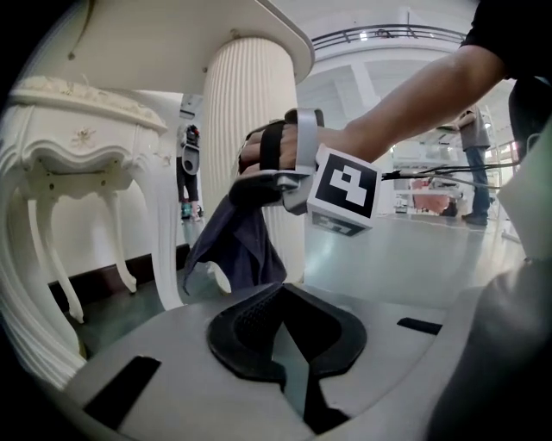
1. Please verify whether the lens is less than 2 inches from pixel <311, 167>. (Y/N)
N
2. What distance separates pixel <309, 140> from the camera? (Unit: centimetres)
11.6 centimetres
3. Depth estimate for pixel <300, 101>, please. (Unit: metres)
2.512 metres
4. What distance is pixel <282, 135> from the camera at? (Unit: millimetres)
134 millimetres
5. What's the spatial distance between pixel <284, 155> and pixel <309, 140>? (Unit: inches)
1.2 inches
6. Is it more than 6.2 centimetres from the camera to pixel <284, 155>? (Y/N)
Y
